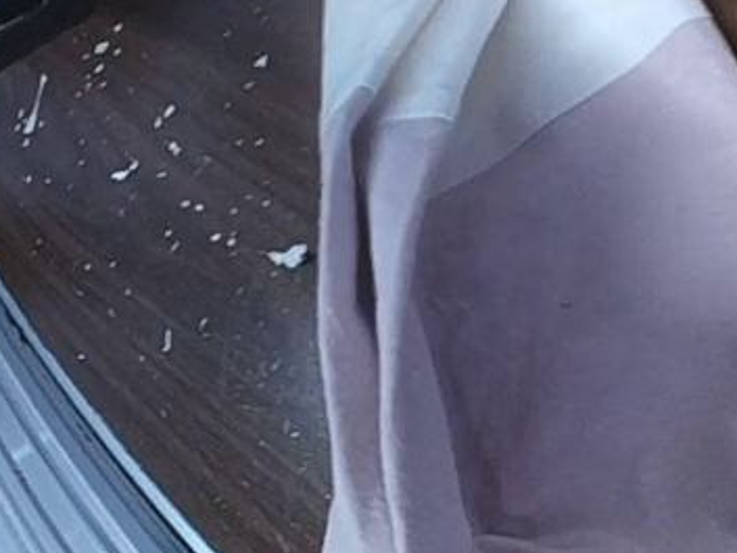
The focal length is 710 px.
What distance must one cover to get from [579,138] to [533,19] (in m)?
0.03

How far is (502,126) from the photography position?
0.16m

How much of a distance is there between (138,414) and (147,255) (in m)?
0.06

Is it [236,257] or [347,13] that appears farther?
[236,257]

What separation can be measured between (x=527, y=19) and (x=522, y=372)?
0.08 m

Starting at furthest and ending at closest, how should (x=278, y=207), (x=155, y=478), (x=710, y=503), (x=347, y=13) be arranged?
(x=155, y=478) > (x=278, y=207) > (x=347, y=13) > (x=710, y=503)

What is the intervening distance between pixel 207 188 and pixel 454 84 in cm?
11.6

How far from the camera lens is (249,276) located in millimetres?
220

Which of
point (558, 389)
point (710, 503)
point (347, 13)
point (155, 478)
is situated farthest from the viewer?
point (155, 478)

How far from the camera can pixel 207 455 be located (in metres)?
0.23

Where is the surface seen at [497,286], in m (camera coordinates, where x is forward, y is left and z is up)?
(0.158, -0.029, -0.002)

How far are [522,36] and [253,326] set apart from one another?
0.12 meters

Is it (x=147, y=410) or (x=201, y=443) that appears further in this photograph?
(x=147, y=410)

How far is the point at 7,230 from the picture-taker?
0.34 m

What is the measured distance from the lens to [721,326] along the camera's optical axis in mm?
130

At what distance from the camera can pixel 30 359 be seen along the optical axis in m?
0.34

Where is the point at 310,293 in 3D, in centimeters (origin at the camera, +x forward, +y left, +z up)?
(20.4, 1.7, -0.5)

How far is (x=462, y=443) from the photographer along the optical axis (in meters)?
0.16

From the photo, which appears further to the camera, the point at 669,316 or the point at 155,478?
the point at 155,478

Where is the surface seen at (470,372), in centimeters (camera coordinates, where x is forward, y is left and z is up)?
(15.9, -2.3, -2.2)

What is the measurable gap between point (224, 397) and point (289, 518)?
0.04 metres

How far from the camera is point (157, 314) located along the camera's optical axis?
25.0cm

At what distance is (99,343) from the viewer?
0.904 ft
